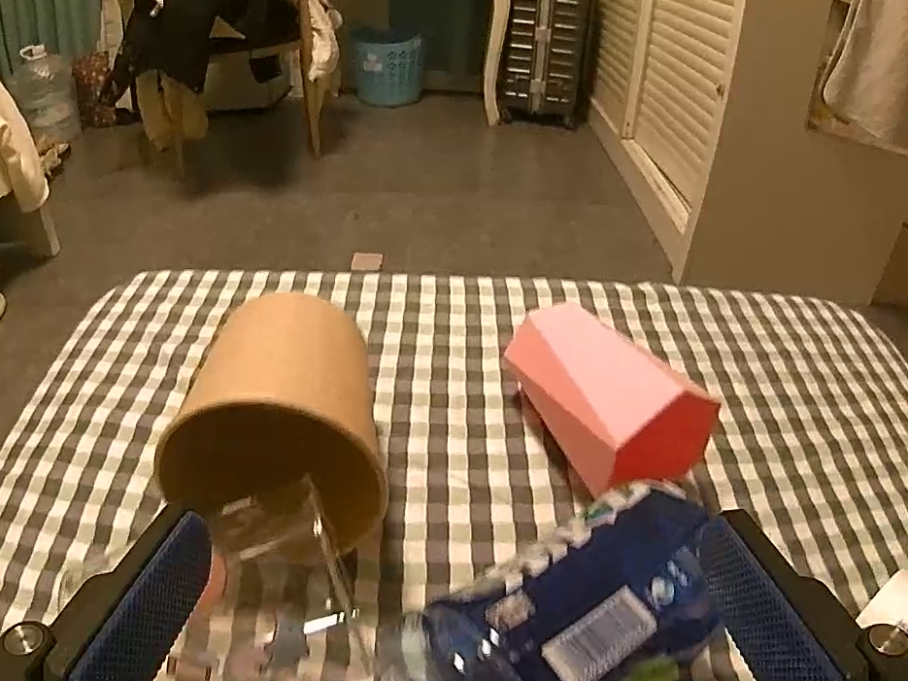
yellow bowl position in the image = can't see any yellow bowl
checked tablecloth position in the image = (817, 417)
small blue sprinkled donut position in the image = not in view
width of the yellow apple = no yellow apple in this image
